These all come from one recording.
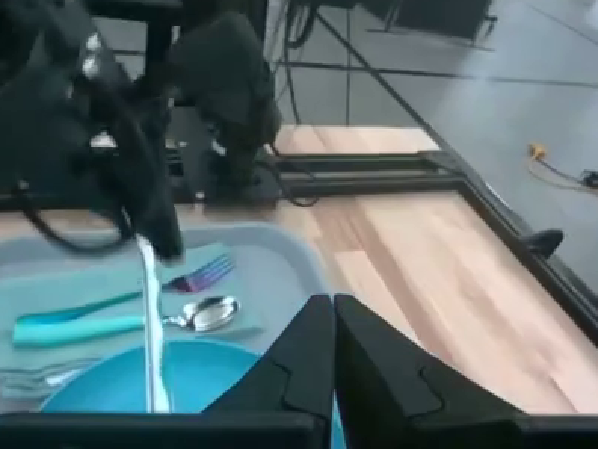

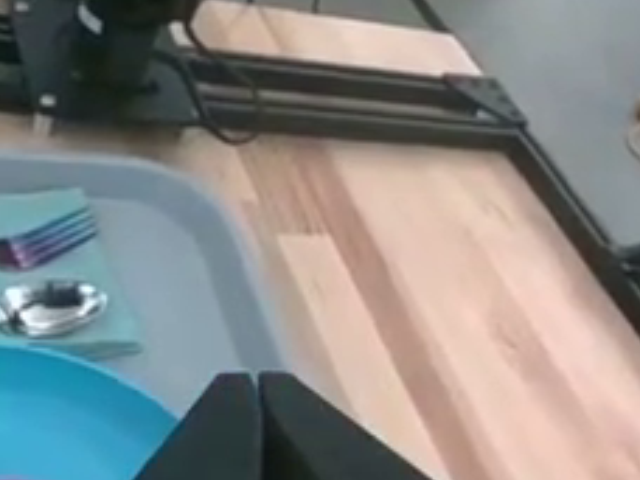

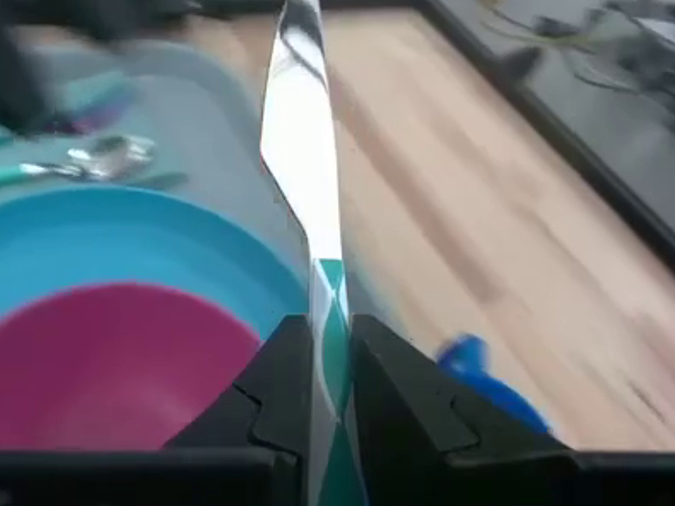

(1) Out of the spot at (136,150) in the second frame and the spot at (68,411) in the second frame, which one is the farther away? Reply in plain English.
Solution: The spot at (136,150) in the second frame.
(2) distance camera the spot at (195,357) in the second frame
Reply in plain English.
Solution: It's 19.9 in away.
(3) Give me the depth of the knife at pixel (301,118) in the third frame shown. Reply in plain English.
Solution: 4.9 in from the camera.
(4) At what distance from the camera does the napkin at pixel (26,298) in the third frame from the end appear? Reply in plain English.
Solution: It's 17.3 in away.
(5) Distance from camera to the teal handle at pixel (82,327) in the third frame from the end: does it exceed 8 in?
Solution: yes
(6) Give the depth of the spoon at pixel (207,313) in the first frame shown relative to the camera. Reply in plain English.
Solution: Roughly 18.5 in from the viewpoint.
